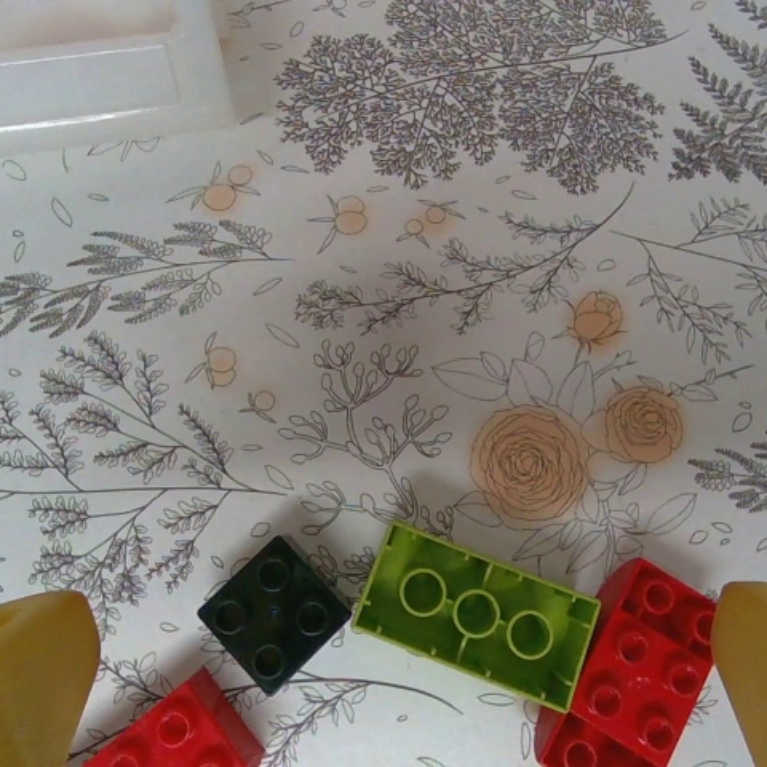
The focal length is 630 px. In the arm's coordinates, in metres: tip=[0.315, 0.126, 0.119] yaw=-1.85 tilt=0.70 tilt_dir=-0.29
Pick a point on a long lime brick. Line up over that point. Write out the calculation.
Long lime brick: at (438, 600)
Going straight down, the gripper lands at: (403, 586)
Offset right in the image ≈ 0.010 m
Offset up in the image ≈ -0.003 m
Image right, in the arm's axes = (cos(yaw), sin(yaw)) = (cos(-1.85), sin(-1.85)) = (-0.276, -0.961)
Image up, in the arm's axes = (-sin(yaw), cos(yaw)) = (0.961, -0.276)
Move = offset right × image right + offset up × image up = 0.010 × (-0.276, -0.961) + (-0.003) × (0.961, -0.276) = (-0.006, -0.009) m
New position = tip + move = (0.315, 0.126) + (-0.006, -0.009) = (0.309, 0.117) m
Distance to move = √((-0.006)² + (-0.009)²) = 0.011 m
Lined up already (within 0.02 m)? 0.011 < 0.02, so yes
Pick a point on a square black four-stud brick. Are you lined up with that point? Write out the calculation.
Square black four-stud brick: at (275, 614)
Going straight down, the gripper lands at: (403, 586)
Offset right in the image ≈ -0.036 m
Offset up in the image ≈ -0.006 m
Image right, in the arm's axes = (cos(yaw), sin(yaw)) = (cos(-1.85), sin(-1.85)) = (-0.276, -0.961)
Image up, in the arm's axes = (-sin(yaw), cos(yaw)) = (0.961, -0.276)
Move = offset right × image right + offset up × image up = -0.036 × (-0.276, -0.961) + (-0.006) × (0.961, -0.276) = (0.004, 0.036) m
New position = tip + move = (0.315, 0.126) + (0.004, 0.036) = (0.319, 0.162) m
Distance to move = √(0.004² + 0.036²) = 0.036 m
Lined up (within 0.02 m)? 0.036 ≥ 0.02, so no
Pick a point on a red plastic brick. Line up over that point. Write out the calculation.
Red plastic brick: at (647, 662)
Going straight down, the gripper lands at: (403, 586)
Offset right in the image ≈ 0.069 m
Offset up in the image ≈ -0.022 m
Image right, in the arm's axes = (cos(yaw), sin(yaw)) = (cos(-1.85), sin(-1.85)) = (-0.276, -0.961)
Image up, in the arm's axes = (-sin(yaw), cos(yaw)) = (0.961, -0.276)
Move = offset right × image right + offset up × image up = 0.069 × (-0.276, -0.961) + (-0.022) × (0.961, -0.276) = (-0.040, -0.060) m
New position = tip + move = (0.315, 0.126) + (-0.040, -0.060) = (0.275, 0.066) m
Distance to move = √((-0.040)² + (-0.060)²) = 0.072 m
Lined up already (within 0.02 m)? 0.072 ≥ 0.02, so no
